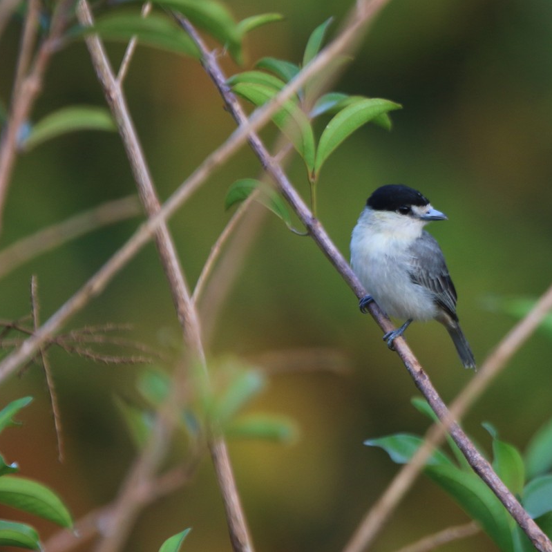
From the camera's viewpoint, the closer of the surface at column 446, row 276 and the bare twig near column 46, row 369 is the bare twig near column 46, row 369.
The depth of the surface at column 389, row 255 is 1.39 metres.
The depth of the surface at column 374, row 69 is 1.42 metres.
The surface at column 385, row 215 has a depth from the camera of 1.38 metres.
